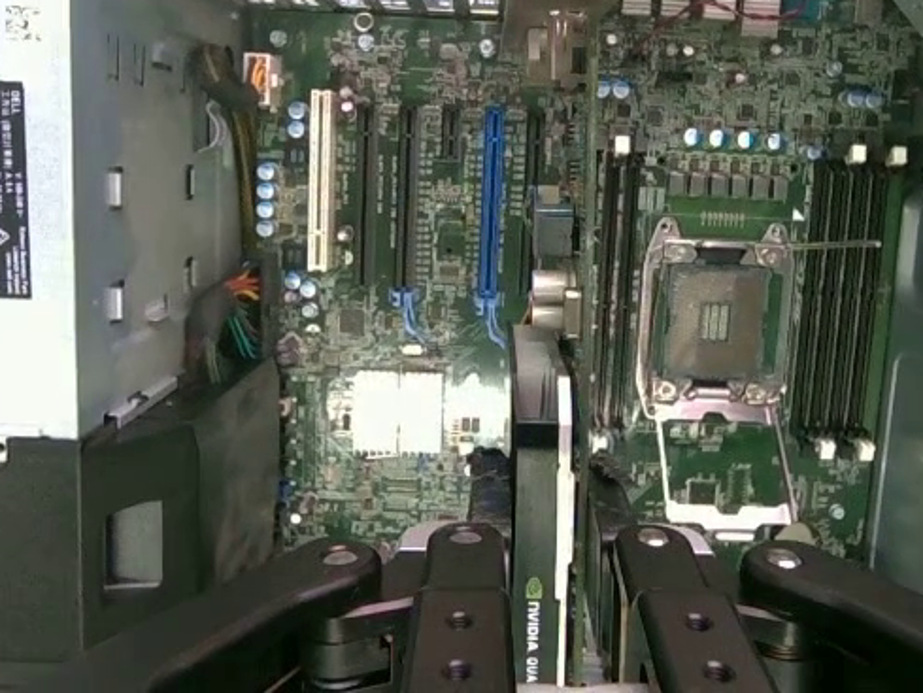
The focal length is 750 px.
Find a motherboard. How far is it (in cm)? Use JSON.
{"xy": [418, 408], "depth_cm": 37.3}
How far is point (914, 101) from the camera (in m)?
0.363
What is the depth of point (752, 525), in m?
0.337
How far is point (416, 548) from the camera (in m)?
0.111
